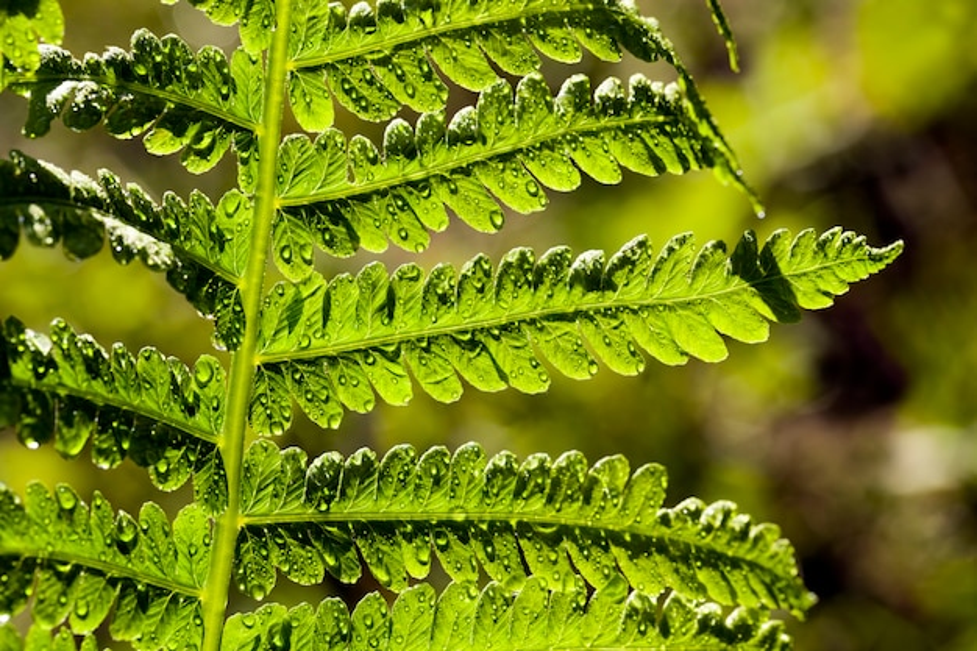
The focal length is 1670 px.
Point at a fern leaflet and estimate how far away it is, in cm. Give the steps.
Location: (532, 319)
Opposite edges: (261, 361), (898, 253)
Size in the image = √((898 − 261)² + (361 − 253)²) = 646 px
Actual size ≈ 6.2 cm
Distance from the camera = focal length × actual size ÷ size in the image = 1670 × 6.2 ÷ 646 = 16.0 cm
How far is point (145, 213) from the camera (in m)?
0.149
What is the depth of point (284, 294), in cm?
15.6
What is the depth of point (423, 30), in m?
0.158
